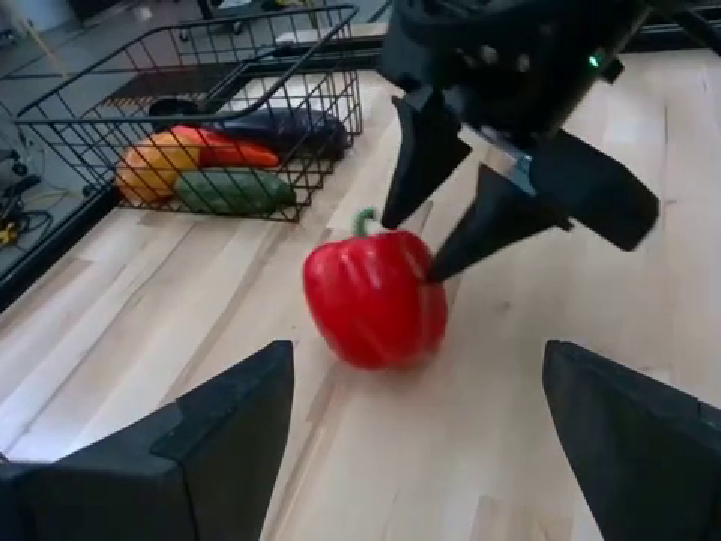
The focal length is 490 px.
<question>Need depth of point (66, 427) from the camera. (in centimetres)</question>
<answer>approx. 33.8 cm</answer>
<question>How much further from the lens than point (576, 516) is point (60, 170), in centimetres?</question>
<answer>approx. 271.8 cm</answer>
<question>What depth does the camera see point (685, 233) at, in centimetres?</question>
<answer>approx. 33.0 cm</answer>
